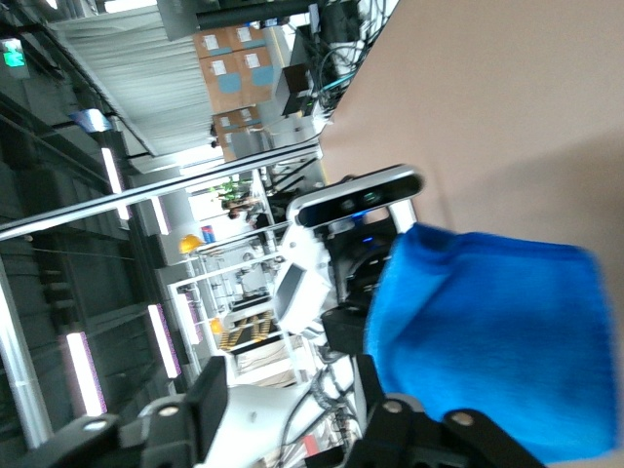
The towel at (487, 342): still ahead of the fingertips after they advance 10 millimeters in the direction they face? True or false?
true
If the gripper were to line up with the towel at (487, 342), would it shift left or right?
To reach the towel at (487, 342), the hand has to go right.
